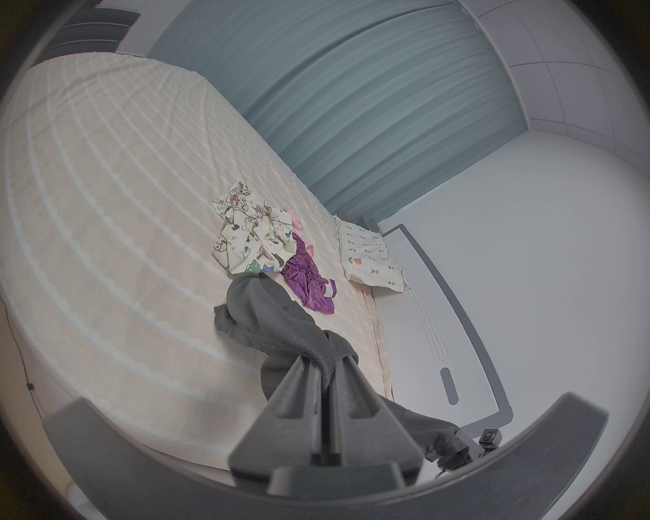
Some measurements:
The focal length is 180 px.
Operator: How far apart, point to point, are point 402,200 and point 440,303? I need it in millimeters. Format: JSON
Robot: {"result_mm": 1212}
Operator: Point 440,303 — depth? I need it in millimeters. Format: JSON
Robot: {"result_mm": 776}
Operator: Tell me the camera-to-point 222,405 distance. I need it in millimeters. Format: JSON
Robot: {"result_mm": 209}
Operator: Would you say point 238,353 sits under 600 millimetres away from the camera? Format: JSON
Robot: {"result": true}
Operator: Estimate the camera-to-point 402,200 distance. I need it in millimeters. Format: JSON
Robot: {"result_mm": 1646}
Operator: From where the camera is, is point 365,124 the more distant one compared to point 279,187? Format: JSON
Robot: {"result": true}
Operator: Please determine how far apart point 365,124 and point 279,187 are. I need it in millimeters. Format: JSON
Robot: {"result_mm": 1048}
